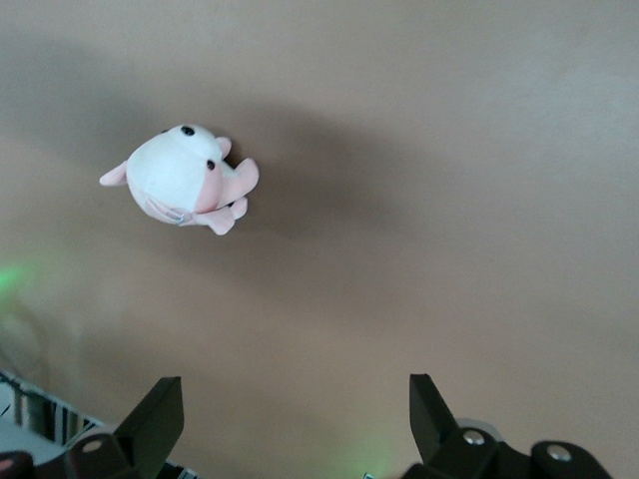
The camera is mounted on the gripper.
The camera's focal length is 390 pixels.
Operator: So how far away from us is pixel column 183, row 166 in this picture?
Robot: ~40.4 cm
Operator: Compare the depth of pixel column 161, row 144 and pixel column 268, row 286. Which is farther?
Robot: pixel column 268, row 286
Operator: So which is further, pixel column 128, row 58 or pixel column 574, row 73?
Robot: pixel column 128, row 58
Operator: How much distance separates the camera from pixel column 457, row 391?
Robot: ~56.5 cm
Operator: In this picture, how far from the camera is pixel column 406, row 274?
Robot: ~53.0 cm
